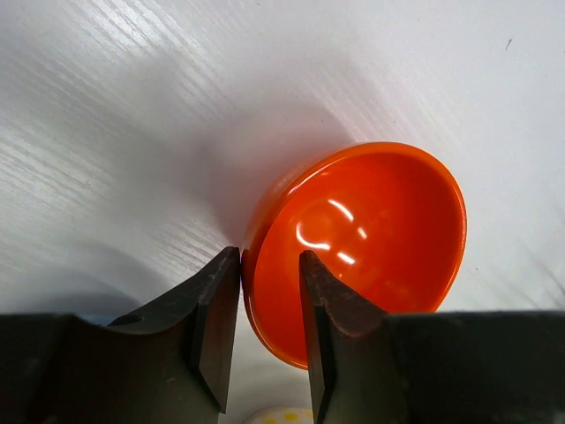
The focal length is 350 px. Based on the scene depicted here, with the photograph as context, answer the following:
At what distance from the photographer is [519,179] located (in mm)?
248

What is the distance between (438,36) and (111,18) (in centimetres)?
16.2

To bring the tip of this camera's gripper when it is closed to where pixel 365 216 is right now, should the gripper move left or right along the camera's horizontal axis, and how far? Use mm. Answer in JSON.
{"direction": "right", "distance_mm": 50}

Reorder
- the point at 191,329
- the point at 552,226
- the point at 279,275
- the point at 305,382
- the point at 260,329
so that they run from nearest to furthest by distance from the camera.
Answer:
the point at 191,329 → the point at 260,329 → the point at 279,275 → the point at 305,382 → the point at 552,226

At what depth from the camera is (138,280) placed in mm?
177

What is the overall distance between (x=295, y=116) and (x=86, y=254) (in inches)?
4.82

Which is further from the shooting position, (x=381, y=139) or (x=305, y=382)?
(x=305, y=382)

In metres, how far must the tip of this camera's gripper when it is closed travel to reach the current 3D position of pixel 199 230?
0.049

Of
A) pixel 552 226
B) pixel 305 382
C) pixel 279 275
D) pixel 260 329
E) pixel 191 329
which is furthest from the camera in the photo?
pixel 552 226

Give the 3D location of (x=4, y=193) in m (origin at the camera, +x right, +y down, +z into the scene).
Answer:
(-0.118, -0.010, 0.144)

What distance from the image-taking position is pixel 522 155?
0.241 metres

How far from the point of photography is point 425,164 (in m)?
0.151

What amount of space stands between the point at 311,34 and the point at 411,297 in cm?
14.3

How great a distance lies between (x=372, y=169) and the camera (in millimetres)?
165

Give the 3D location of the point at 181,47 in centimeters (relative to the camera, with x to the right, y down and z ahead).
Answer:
(-4.5, -7.3, 14.7)

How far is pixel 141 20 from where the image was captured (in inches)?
5.49

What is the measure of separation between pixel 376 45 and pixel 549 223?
0.712 feet

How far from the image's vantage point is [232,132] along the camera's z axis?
6.59 inches

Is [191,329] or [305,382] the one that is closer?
[191,329]

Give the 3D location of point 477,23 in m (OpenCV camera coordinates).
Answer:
(0.108, -0.109, 0.192)

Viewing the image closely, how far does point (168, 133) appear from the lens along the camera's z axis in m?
0.158

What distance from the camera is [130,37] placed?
0.140m

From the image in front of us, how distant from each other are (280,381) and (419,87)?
20.6 centimetres

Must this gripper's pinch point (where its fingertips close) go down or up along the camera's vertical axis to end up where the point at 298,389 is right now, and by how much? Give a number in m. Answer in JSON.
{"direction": "down", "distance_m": 0.107}

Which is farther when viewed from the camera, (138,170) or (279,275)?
(279,275)

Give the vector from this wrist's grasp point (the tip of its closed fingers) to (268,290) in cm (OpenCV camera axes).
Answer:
(-0.2, 2.0, 2.1)

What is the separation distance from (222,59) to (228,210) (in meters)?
0.072
